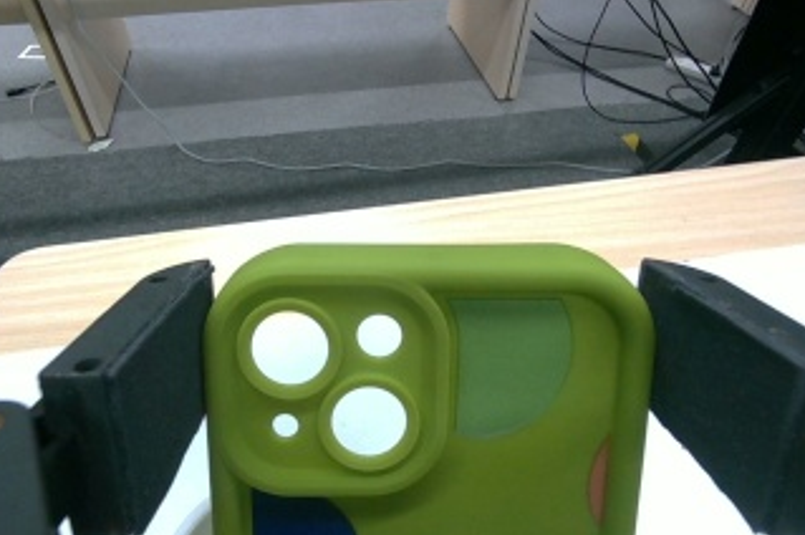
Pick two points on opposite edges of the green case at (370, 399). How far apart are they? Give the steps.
Real size: about 6.6 cm
Opposite edges: (208, 399), (647, 399)
Apparent size = 647 - 208 = 439 px
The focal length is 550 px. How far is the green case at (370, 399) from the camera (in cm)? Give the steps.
Distance = focal length * real size / apparent size = 550 * 6.6 / 439 = 8.3 cm
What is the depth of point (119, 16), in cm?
136.8
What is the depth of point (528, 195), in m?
0.385
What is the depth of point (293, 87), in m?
1.730
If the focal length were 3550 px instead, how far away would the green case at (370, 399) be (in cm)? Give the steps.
Distance = focal length * real size / apparent size = 3550 * 6.6 / 439 = 53.4 cm
